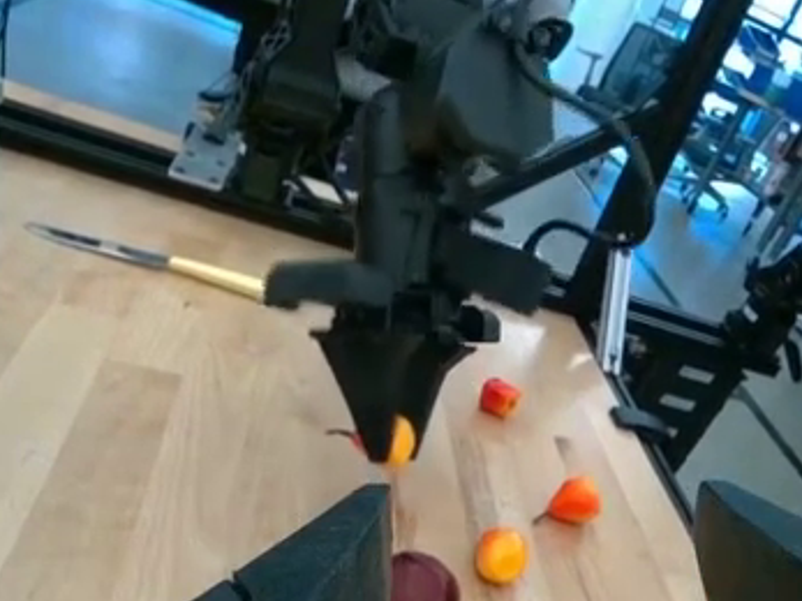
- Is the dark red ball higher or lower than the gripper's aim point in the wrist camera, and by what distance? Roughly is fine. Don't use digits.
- Down: sixteen centimetres
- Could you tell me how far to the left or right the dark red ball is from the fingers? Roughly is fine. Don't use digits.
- Left: three centimetres
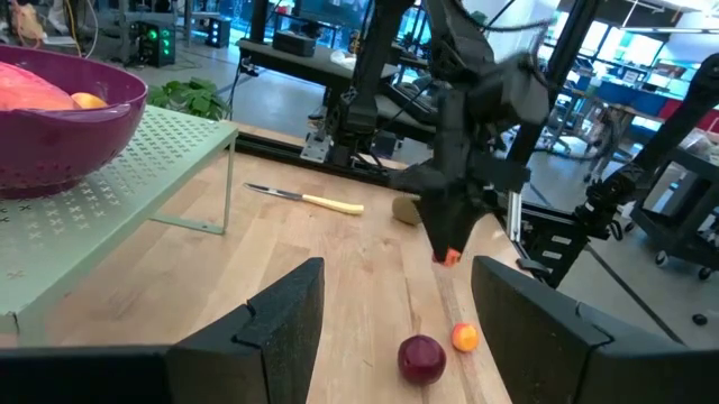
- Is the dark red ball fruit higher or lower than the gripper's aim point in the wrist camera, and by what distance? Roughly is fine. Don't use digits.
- Down: twenty centimetres
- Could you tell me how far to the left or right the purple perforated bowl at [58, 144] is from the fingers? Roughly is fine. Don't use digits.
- Left: eighteen centimetres
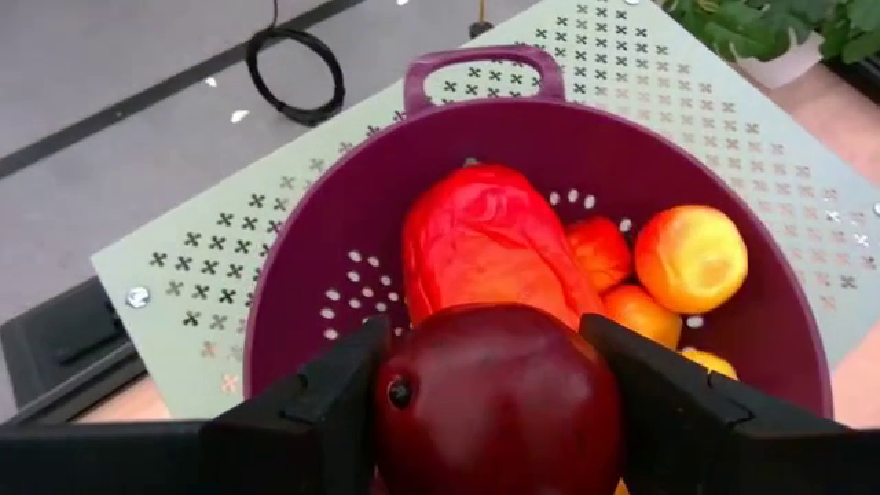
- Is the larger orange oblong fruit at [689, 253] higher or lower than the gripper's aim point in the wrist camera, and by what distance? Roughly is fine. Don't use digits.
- Up: one centimetre
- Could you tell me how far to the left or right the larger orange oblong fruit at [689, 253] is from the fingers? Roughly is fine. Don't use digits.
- Right: six centimetres
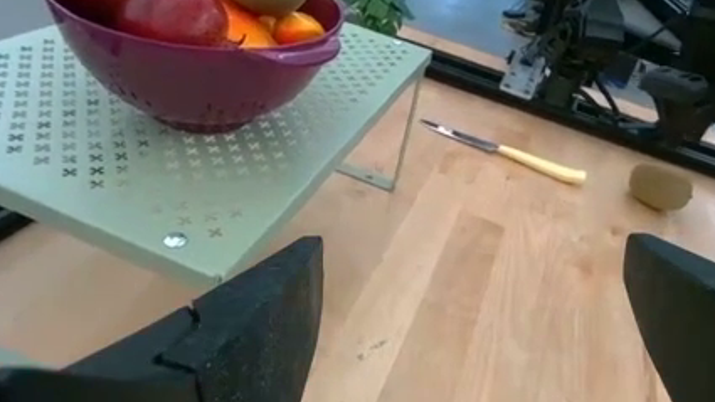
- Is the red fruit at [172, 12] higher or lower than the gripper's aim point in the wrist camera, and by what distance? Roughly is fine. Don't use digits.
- Up: three centimetres
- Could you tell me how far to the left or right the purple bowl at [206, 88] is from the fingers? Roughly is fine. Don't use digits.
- Left: eleven centimetres
